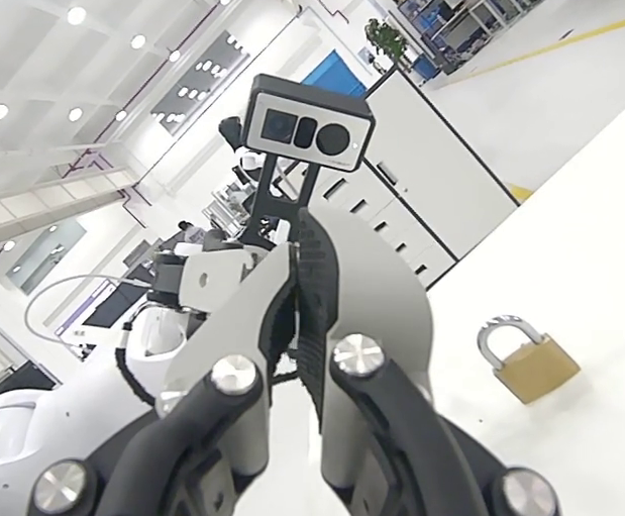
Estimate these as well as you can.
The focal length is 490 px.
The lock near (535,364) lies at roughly 33.3 centimeters from the camera.
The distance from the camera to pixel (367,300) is 10.6 centimeters.
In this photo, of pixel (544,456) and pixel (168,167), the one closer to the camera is pixel (544,456).
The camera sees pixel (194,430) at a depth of 8.4 centimeters.
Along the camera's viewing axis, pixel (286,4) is 648.5 centimeters out.
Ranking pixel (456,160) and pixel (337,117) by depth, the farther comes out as pixel (456,160).
